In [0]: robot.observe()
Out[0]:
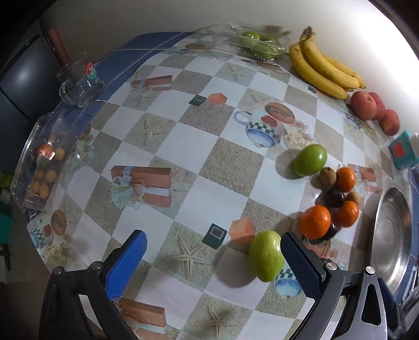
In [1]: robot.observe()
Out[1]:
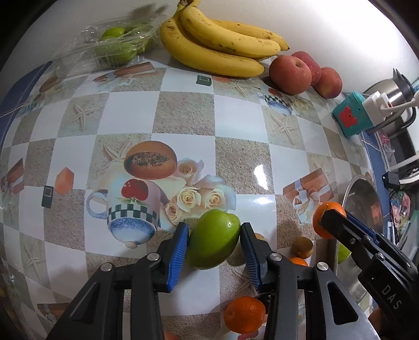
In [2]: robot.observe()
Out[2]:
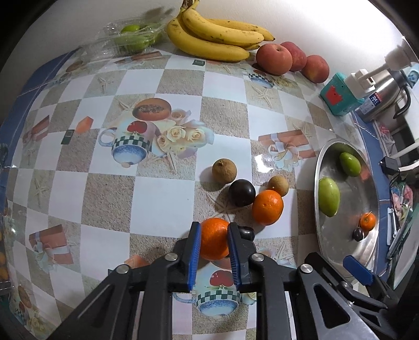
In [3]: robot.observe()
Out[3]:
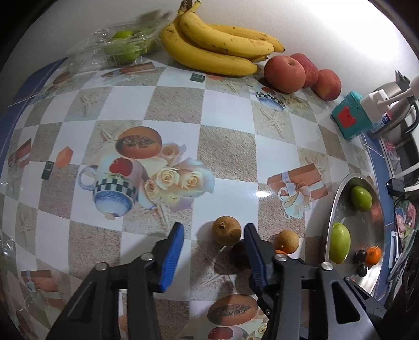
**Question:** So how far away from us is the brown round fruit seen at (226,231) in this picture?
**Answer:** 125mm

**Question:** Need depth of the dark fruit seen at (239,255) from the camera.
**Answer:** 124mm

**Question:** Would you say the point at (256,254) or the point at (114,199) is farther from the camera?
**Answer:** the point at (114,199)

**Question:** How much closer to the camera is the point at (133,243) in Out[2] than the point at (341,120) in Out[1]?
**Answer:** 96mm

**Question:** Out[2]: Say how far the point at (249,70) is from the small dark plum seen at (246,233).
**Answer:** 277mm

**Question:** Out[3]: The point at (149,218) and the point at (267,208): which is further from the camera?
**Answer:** the point at (267,208)

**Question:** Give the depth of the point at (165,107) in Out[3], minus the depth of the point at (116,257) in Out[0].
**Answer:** 101mm

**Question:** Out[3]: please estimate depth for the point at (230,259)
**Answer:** 140mm

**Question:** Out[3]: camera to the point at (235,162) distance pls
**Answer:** 169mm

